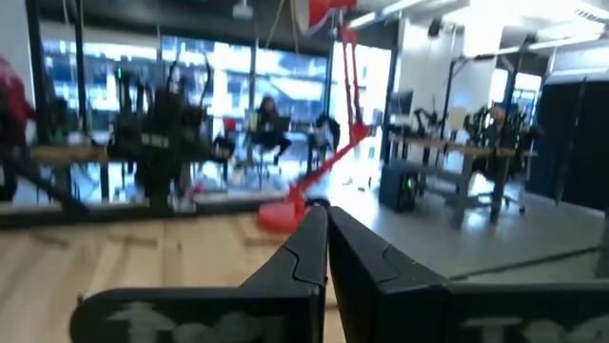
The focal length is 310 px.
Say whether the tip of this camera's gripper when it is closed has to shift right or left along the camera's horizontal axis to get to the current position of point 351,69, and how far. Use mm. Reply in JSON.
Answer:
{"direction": "right", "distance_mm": 101}

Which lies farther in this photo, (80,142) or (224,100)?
(224,100)

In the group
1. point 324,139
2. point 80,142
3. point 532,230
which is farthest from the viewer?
point 324,139

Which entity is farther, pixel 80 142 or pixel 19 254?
pixel 80 142

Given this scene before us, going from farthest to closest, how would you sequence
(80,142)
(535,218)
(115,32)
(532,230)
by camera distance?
(115,32), (535,218), (532,230), (80,142)

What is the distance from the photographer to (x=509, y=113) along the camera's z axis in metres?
3.340

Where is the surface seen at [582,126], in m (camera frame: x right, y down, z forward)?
(3.528, -0.534, 3.852)

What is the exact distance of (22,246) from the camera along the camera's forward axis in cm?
53.7

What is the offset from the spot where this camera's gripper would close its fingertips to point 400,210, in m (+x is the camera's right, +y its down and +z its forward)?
(1.134, 0.464, 3.518)

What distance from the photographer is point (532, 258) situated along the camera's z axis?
8.436 feet

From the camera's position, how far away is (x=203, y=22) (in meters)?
4.313

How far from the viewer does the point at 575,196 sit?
3.920 meters

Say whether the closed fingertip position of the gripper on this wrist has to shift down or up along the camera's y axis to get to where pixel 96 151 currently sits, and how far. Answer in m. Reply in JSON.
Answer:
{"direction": "up", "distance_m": 0.106}

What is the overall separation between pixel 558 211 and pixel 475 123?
5.894 feet

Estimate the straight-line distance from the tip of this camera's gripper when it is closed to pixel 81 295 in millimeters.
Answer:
463

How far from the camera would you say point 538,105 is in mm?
4308

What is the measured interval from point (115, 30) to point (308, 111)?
289.9 centimetres

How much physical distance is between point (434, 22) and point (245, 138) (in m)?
3.462

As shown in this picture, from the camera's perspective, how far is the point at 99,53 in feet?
12.837

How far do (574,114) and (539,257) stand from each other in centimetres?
246.5

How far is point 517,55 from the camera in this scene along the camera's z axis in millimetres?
4353

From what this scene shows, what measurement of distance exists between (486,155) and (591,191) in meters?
1.755

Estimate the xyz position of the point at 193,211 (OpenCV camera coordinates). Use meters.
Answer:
(-0.256, 0.099, 0.727)

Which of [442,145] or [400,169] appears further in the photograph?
[400,169]

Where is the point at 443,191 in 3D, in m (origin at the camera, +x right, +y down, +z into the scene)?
(1.641, 0.268, 3.580)

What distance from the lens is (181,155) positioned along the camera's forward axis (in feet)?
1.973

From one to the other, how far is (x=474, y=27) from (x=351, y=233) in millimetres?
5687
